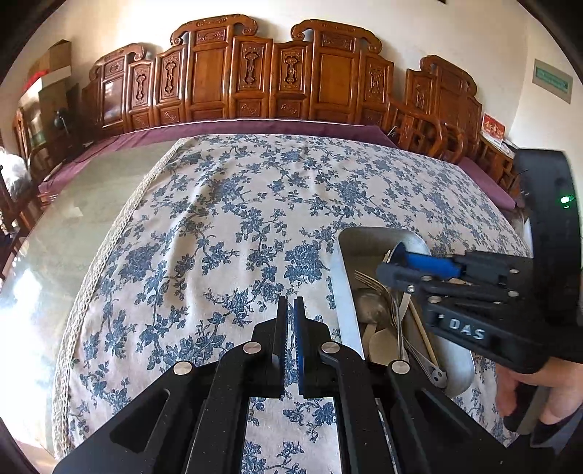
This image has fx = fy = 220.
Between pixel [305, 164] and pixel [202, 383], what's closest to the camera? pixel [202, 383]
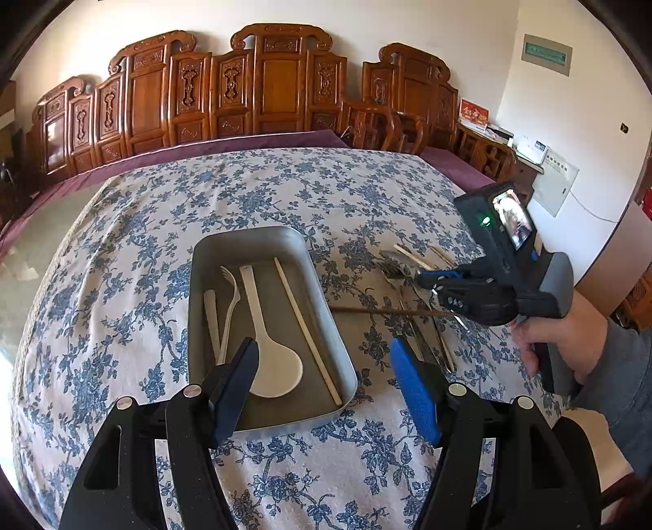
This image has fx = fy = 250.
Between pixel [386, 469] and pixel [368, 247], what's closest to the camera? pixel [386, 469]
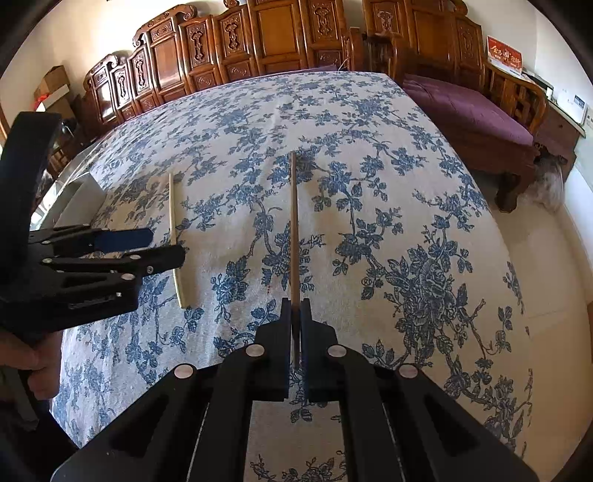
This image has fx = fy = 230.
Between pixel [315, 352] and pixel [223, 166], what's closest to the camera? pixel [315, 352]
